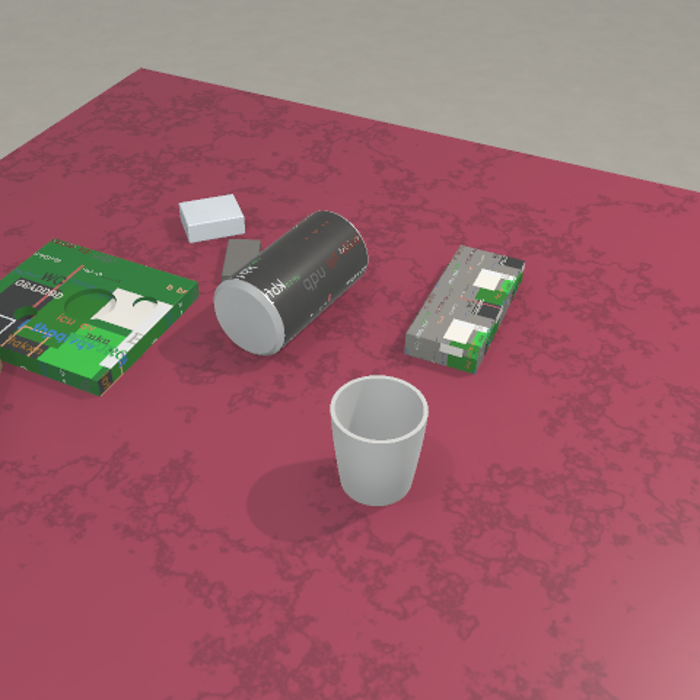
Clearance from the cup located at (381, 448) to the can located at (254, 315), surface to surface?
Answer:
9.9 cm.
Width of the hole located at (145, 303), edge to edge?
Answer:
1.9 cm.
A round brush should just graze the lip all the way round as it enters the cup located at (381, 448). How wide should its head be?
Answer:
5.5 cm.
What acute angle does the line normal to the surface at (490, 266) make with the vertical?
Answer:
0 degrees.
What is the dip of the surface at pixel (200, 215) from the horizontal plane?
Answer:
1 degree.
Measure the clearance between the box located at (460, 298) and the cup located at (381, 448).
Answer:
9.9 cm.
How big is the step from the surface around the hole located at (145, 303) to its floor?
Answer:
0.4 cm.
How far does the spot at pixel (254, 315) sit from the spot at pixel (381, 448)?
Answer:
17.4 cm.
